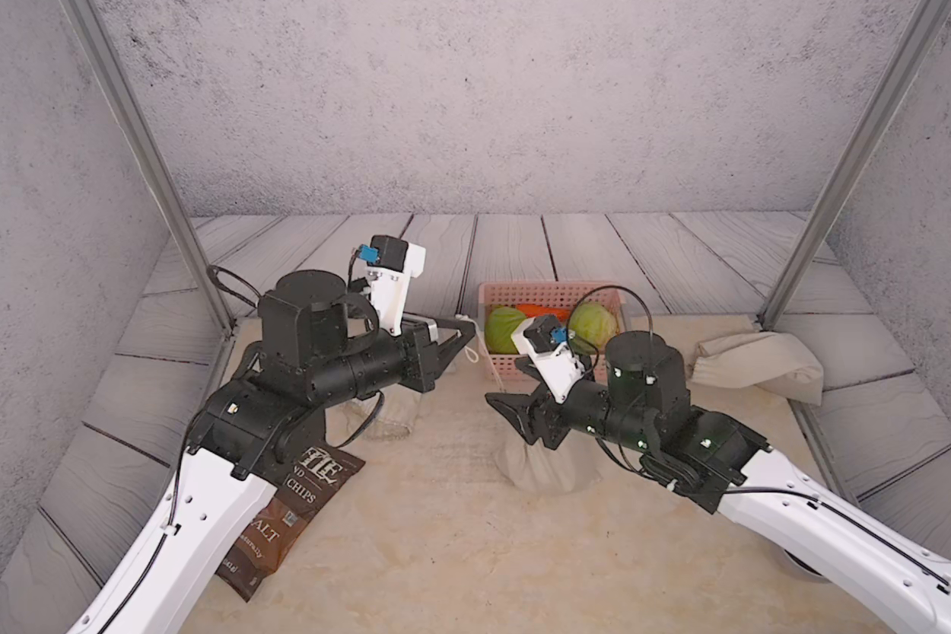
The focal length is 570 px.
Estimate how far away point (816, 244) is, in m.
1.092
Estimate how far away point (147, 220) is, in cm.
99.7
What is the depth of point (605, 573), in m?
0.883
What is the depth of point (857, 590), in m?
0.454
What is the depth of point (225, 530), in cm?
42.9
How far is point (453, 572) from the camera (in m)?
0.881
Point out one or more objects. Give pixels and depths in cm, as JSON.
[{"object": "brown chips bag", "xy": [320, 476], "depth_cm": 95.5}, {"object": "pink plastic basket", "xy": [592, 311], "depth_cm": 113.6}, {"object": "orange carrot", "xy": [530, 310], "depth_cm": 123.2}]
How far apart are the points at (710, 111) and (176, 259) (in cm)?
99.5
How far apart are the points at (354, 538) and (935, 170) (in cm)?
102.5
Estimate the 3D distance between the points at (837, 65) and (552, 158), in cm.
44.8
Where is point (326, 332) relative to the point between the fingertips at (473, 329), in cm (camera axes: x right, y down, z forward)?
-12.1, 1.1, -15.1
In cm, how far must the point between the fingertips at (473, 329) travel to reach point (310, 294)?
20.8
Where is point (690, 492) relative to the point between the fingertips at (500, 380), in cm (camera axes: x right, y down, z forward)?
15.9, 9.4, -18.9
